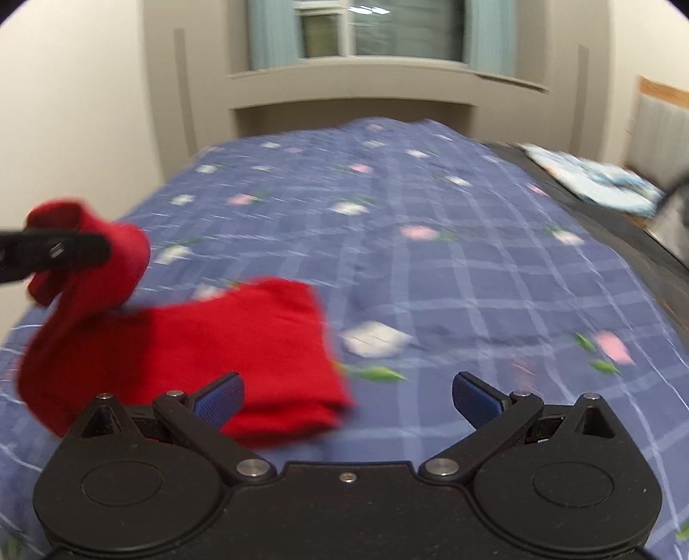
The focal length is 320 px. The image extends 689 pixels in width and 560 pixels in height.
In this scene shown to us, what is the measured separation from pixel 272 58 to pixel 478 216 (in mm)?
1923

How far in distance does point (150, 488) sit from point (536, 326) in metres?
0.317

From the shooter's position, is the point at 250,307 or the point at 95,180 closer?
the point at 250,307

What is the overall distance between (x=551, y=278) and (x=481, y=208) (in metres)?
0.199

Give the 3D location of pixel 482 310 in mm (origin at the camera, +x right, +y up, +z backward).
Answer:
(127, -12, -291)

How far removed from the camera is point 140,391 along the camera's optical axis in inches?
8.79

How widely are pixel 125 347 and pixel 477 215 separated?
1.649ft

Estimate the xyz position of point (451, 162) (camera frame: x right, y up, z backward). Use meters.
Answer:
(0.250, 0.330, -0.713)

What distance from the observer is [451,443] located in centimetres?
18.6

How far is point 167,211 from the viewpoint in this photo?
56.7 centimetres

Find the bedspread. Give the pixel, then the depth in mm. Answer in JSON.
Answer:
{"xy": [431, 237], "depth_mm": 407}

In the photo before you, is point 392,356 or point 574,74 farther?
point 574,74

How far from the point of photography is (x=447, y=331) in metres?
0.275

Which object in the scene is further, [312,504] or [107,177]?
[107,177]

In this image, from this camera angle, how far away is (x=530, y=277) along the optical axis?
13.15 inches

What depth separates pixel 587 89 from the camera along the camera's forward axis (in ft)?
4.104

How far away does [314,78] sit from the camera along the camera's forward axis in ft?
4.540

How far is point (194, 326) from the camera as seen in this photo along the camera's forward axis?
269 mm

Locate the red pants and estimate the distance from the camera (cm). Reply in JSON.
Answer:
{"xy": [241, 345], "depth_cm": 25.2}
